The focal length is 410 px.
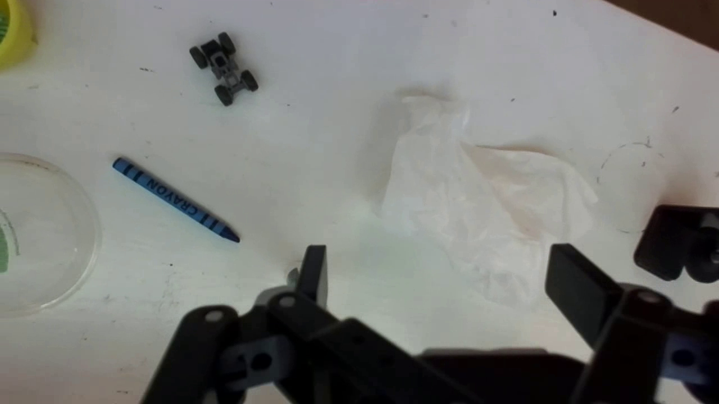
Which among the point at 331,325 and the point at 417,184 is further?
the point at 417,184

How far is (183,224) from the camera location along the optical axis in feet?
0.87

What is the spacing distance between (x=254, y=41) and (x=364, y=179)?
0.378 feet

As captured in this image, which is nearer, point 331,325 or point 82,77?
point 331,325

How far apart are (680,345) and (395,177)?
17.0 cm

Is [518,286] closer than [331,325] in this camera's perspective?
No

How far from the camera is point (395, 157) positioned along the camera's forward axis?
25.9 cm

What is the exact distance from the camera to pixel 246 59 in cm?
26.5

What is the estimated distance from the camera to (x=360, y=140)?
0.939ft

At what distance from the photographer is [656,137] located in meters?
0.35

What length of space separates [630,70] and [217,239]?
345 millimetres

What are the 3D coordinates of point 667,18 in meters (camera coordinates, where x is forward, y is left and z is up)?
(0.343, -0.254, 0.156)

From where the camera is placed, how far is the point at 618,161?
34.1cm

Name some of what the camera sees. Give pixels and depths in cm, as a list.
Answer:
- blue crayon [174,198]: 25.5 cm
- small wheeled toy [224,69]: 24.8 cm
- crumpled paper towel [432,186]: 25.9 cm

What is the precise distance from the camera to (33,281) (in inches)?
9.73

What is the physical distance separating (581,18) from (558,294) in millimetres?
264

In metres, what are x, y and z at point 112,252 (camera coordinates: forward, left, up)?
(0.257, 0.156, -0.030)

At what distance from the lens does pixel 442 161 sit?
10.38 inches
